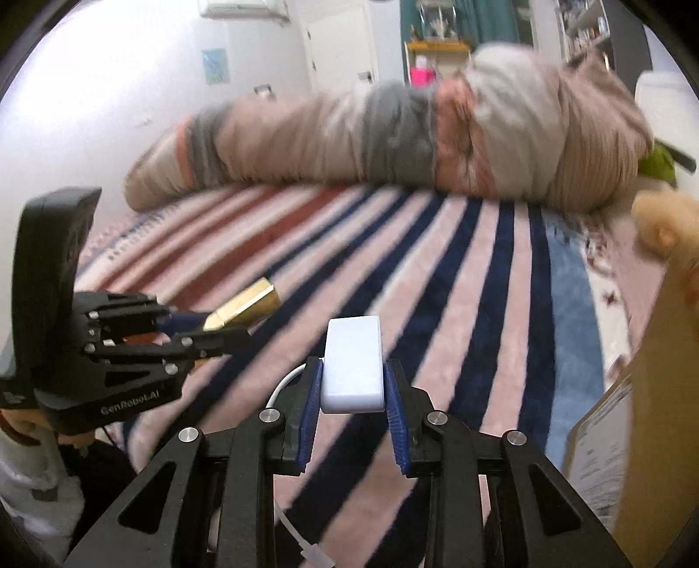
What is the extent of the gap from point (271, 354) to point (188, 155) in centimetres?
71.4

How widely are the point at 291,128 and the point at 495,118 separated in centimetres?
42.0

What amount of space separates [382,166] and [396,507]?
0.552 m

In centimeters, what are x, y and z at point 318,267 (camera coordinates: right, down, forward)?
(-3.9, -3.9, 34.2)

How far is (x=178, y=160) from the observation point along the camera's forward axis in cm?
60.2

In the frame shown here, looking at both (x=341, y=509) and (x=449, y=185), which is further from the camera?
(x=449, y=185)

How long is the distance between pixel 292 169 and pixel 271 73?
2705 millimetres

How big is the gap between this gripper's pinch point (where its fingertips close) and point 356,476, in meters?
0.088

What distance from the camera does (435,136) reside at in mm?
425

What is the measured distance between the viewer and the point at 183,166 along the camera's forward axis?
0.623 m

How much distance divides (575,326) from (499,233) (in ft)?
0.679

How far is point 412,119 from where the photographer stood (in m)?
0.424

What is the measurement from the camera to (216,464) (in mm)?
63

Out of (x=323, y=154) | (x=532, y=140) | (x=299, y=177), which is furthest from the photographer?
(x=299, y=177)

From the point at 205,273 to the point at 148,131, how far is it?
216.4 cm

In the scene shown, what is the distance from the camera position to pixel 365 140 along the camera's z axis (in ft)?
1.545

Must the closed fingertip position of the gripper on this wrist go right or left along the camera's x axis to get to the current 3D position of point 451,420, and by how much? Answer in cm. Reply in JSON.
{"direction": "right", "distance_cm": 3.1}

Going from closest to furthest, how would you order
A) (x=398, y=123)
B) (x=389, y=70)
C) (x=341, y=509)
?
1. (x=341, y=509)
2. (x=398, y=123)
3. (x=389, y=70)

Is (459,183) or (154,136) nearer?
(459,183)

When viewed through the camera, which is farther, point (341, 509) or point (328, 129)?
point (328, 129)

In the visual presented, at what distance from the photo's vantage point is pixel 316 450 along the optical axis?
17.1cm

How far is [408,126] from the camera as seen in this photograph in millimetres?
433

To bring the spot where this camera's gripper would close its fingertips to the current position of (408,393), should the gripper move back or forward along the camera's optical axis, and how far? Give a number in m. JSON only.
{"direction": "back", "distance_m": 0.037}

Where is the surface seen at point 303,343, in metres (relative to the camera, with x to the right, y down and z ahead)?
(-0.043, 0.043, 0.250)

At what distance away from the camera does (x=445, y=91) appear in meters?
0.383

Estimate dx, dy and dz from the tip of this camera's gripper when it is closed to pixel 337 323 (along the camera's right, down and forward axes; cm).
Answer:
(-0.7, -2.4, 1.1)

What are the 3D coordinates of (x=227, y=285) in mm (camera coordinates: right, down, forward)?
(-161, -17, 332)
